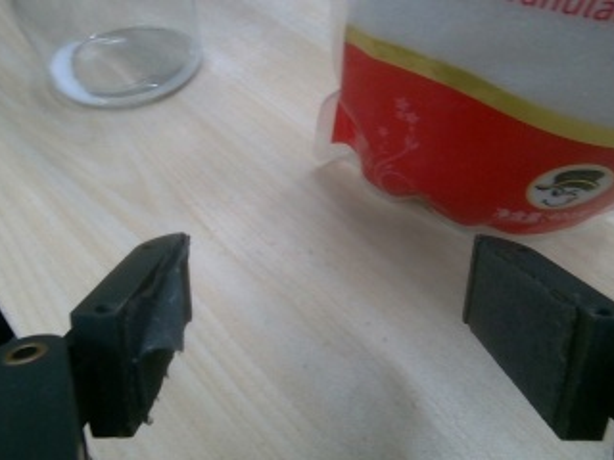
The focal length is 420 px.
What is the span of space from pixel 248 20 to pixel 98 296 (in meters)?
0.223

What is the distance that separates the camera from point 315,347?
140mm

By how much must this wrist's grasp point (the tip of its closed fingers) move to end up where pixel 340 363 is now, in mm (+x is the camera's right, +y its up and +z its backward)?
(7, -37, -25)

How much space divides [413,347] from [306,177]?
0.082m

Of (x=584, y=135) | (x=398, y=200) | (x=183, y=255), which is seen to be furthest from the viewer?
(x=398, y=200)

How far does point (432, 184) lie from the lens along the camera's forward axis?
144mm

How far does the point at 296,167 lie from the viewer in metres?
0.183

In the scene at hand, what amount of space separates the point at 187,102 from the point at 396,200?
4.40 inches

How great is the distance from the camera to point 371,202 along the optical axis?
0.174 metres

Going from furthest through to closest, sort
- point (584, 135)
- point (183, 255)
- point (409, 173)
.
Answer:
point (409, 173) > point (584, 135) > point (183, 255)

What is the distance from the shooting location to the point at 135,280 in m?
0.072

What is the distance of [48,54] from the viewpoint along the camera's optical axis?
0.628 ft

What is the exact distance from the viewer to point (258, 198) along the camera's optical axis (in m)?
0.173

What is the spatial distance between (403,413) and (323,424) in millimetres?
25

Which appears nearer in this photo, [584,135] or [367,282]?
[584,135]

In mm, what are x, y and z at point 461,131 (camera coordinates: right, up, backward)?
(44, 28, -122)

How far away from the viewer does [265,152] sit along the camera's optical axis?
0.613 ft

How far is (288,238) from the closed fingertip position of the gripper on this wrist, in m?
0.052

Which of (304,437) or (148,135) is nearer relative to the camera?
(304,437)

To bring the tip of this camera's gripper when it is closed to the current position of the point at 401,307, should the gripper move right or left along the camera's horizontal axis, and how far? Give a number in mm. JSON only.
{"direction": "right", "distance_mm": 30}

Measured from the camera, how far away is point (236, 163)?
0.183m

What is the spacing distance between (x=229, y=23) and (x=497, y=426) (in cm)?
23.6

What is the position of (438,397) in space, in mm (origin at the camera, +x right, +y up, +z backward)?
(41, -53, -133)

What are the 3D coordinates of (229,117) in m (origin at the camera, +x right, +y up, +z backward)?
(-0.037, 0.054, -0.198)

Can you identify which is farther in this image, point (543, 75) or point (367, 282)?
point (367, 282)

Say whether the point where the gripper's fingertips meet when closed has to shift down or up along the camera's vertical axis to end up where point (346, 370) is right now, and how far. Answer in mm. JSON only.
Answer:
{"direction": "down", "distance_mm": 39}

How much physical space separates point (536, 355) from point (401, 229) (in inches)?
3.64
